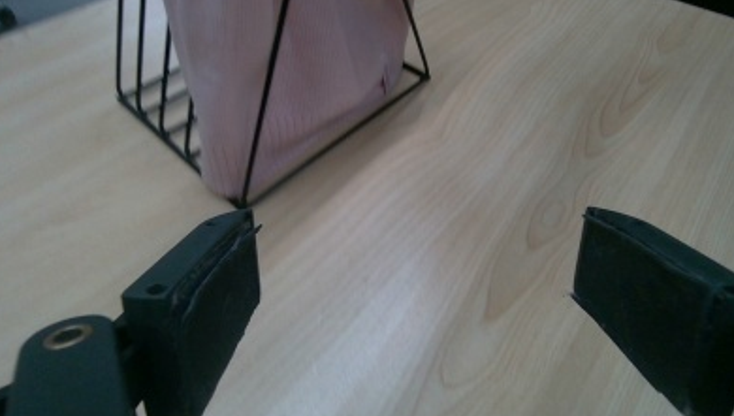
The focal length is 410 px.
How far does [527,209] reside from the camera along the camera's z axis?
26.0cm

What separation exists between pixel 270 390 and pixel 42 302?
13.5 centimetres

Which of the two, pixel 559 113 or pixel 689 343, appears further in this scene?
pixel 559 113

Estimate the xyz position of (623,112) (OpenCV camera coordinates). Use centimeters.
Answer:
(20.4, -7.6, 31.9)

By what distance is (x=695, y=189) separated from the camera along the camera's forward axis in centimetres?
27.2

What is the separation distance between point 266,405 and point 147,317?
0.483 feet

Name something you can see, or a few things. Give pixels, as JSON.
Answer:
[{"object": "wire rack", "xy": [266, 85]}]

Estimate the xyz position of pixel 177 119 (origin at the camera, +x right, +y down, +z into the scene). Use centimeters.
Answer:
(-14.1, -6.6, 30.6)

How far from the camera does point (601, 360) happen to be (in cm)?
20.3

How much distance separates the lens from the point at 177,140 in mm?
293

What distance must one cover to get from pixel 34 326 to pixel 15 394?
207mm

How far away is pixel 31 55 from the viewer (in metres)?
0.35

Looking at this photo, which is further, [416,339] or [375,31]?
[375,31]

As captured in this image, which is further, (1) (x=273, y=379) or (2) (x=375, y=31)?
(2) (x=375, y=31)

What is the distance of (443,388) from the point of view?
0.638ft

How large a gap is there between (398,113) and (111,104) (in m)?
0.22

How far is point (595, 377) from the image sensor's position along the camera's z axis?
19.8 cm

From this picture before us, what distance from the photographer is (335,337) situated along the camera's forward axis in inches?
8.24
